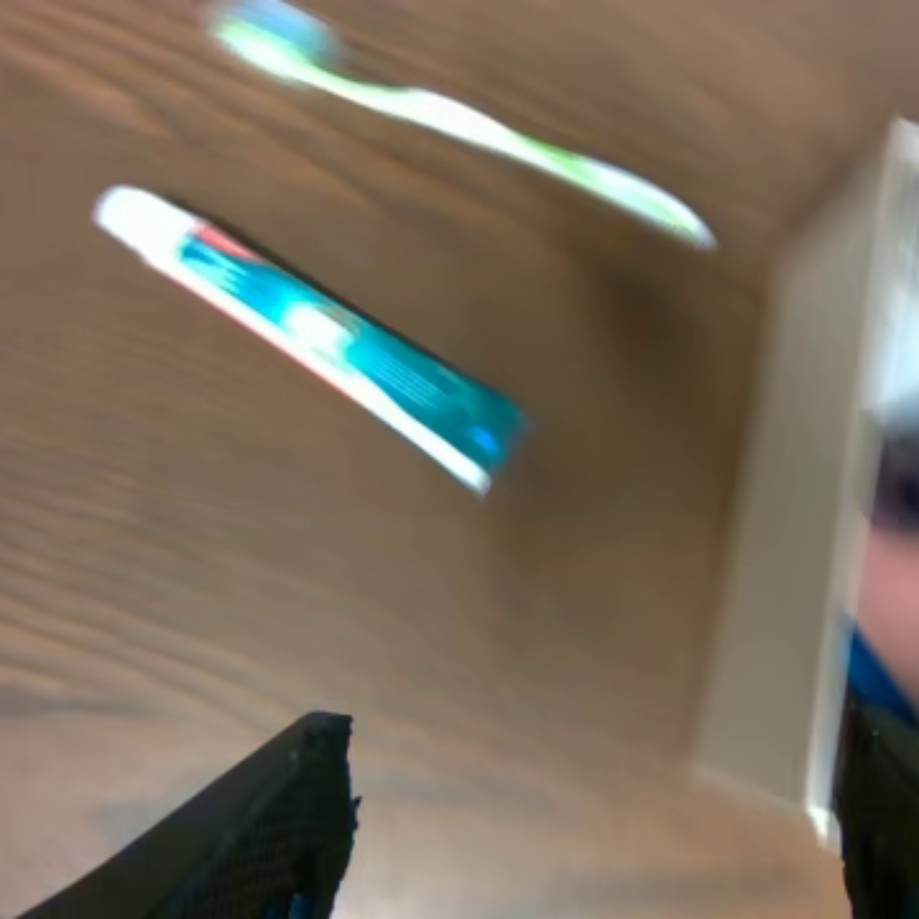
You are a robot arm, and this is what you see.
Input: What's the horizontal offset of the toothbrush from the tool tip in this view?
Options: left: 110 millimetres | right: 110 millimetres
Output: left: 110 millimetres
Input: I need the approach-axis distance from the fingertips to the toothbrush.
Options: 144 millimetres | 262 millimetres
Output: 262 millimetres
